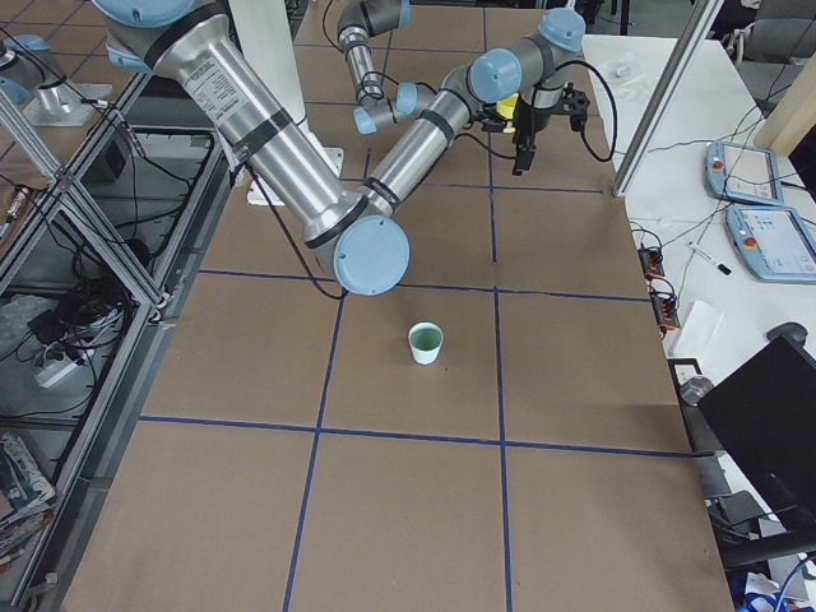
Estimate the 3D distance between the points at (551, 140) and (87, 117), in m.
1.646
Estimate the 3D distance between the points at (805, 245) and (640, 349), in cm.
76.4
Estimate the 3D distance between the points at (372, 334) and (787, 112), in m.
1.618
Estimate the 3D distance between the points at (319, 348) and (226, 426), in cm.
26.5
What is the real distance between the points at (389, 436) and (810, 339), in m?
1.168
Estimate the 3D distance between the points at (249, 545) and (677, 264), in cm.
135.8
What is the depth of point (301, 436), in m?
1.011
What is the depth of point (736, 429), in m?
0.905
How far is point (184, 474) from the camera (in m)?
0.967
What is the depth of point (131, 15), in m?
0.507
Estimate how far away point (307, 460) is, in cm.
98.3
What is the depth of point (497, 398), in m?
1.062
